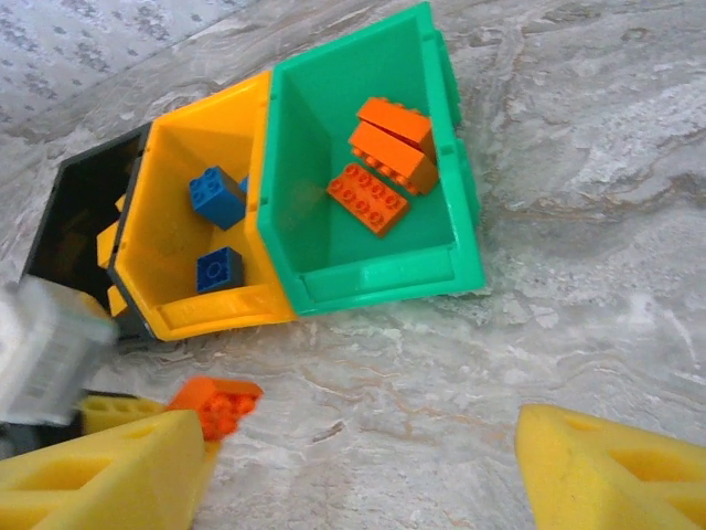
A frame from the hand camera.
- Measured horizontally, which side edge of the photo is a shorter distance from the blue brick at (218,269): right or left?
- Left
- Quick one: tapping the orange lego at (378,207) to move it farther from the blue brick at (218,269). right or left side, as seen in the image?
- Left
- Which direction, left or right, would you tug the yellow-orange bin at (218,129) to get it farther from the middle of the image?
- Left
